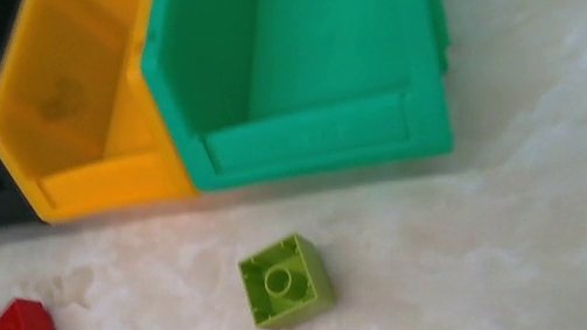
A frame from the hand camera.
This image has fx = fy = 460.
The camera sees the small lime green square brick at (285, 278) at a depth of 20.7 cm.
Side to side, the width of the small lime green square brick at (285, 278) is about 3.6 cm.
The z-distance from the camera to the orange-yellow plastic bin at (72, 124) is 30.1 cm.
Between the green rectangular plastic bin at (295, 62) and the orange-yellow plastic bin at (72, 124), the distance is 15.3 cm.
